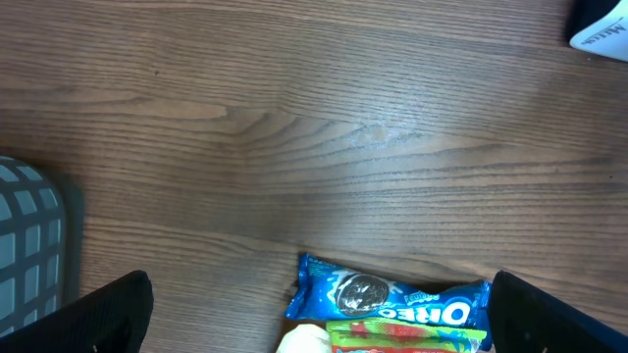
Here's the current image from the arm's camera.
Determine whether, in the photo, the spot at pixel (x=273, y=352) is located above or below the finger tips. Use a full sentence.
In the photo, the spot at pixel (x=273, y=352) is below the finger tips.

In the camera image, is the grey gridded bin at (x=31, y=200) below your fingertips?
No.

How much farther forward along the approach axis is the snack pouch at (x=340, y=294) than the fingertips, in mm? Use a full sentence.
Along the gripper's pointing direction, the snack pouch at (x=340, y=294) lies ahead of the fingertips by 136 mm.

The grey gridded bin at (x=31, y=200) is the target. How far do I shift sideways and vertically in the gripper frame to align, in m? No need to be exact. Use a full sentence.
In the gripper's own frame, pointing the fingers straight at the grey gridded bin at (x=31, y=200) calls for a shift of 0.21 m left and 0.05 m down.

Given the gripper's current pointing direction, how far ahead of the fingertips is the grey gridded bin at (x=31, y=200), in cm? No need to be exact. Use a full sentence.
Depth-wise, along the approach, the grey gridded bin at (x=31, y=200) lies in front of the fingers by 13 cm.

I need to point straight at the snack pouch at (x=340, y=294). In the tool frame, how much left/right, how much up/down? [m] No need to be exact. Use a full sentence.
To line the gripper up with the snack pouch at (x=340, y=294) in its own frame, it should move 0.02 m right and 0.14 m down.

